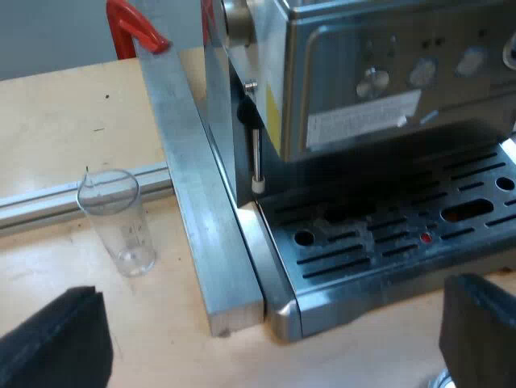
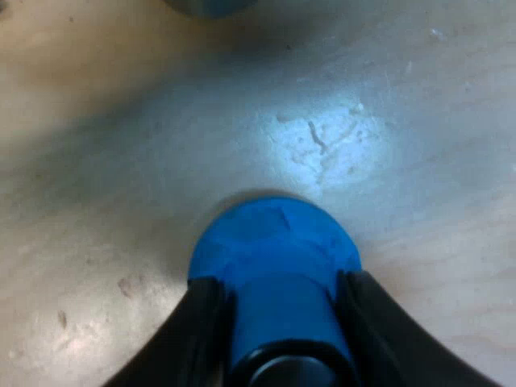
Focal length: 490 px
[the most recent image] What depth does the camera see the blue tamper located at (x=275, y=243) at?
About 0.126 meters.
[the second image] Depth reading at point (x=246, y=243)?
About 0.128 meters.
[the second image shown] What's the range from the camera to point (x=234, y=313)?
About 0.102 meters.
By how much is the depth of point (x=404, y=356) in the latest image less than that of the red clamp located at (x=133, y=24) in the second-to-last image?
0.600 meters.
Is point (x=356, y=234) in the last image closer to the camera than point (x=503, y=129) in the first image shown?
Yes.
